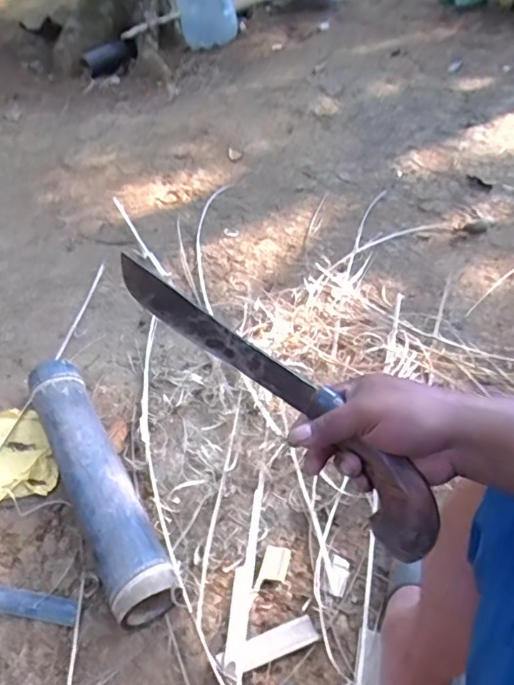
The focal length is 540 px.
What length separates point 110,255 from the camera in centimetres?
132.9

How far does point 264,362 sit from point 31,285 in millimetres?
1000

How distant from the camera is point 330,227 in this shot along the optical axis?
4.744 feet

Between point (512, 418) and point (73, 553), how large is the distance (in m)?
0.71

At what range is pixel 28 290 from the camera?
1269 millimetres

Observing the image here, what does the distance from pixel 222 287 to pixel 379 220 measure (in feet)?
1.70

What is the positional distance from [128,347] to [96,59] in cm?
199.7

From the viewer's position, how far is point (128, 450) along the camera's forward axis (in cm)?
94.8

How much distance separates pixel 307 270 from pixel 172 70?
1594mm

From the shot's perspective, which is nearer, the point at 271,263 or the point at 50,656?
the point at 50,656

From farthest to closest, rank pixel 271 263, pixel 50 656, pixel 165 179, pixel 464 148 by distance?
pixel 464 148 → pixel 165 179 → pixel 271 263 → pixel 50 656

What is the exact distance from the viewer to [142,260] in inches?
51.57

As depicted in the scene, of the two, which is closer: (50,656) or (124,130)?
(50,656)

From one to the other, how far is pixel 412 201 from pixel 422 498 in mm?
1366

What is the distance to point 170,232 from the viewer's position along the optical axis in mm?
1431

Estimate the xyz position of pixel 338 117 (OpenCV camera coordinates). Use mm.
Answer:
(307, -845, 2008)

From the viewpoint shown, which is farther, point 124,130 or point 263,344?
point 124,130

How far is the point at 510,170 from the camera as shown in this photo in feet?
5.86

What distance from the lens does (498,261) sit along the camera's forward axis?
54.80 inches

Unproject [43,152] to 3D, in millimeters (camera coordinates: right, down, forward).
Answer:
(-730, -651, 1832)

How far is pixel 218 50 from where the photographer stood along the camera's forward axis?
8.563 feet

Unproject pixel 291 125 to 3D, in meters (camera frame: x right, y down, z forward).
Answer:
(0.123, -0.769, 1.899)

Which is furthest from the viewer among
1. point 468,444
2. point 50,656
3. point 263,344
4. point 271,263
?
point 271,263
